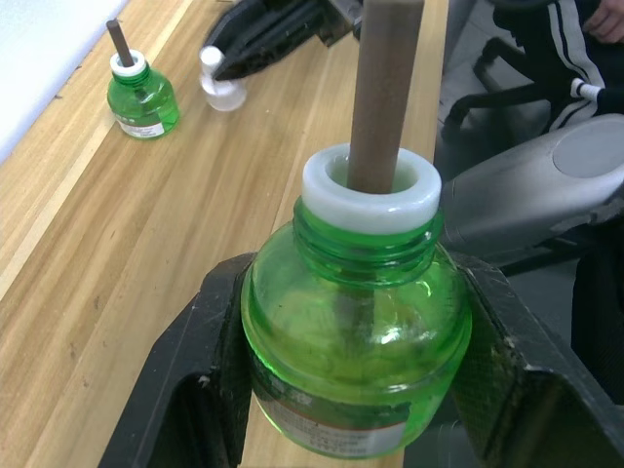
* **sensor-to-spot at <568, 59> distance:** 33 inches
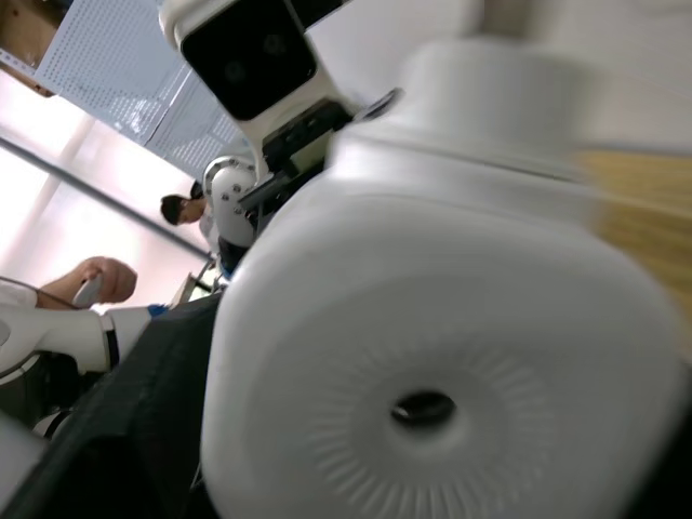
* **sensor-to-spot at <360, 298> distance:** 2 inches
